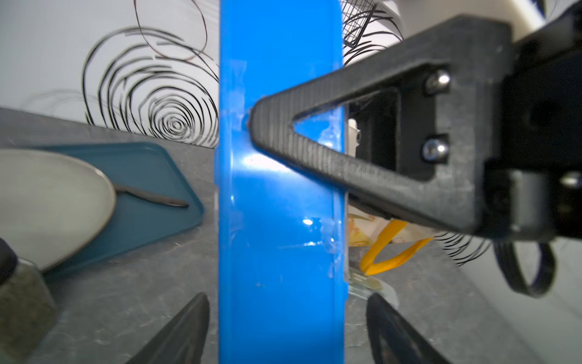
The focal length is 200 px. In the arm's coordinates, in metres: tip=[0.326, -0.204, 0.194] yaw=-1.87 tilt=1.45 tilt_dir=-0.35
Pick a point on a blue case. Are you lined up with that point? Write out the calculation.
Blue case: pixel (280, 220)
Going straight down, the gripper lands at: (289, 299)
Gap right in the image ≈ -0.020 m
Gap up in the image ≈ 0.004 m
Image right, in the arm's axes = (cos(yaw), sin(yaw)) = (cos(-1.87), sin(-1.87)) = (-0.295, -0.956)
Image up, in the arm's axes = (-sin(yaw), cos(yaw)) = (0.956, -0.295)
Move = gap right × image right + gap up × image up = -0.020 × (-0.295, -0.956) + 0.004 × (0.956, -0.295) = (0.010, 0.018) m
Goal = tip + move = (0.326, -0.204) + (0.010, 0.018) = (0.336, -0.186) m
Length of the move = √(0.010² + 0.018²) = 0.021 m
Lined up (within 0.02 m)? 0.021 ≥ 0.02, so no
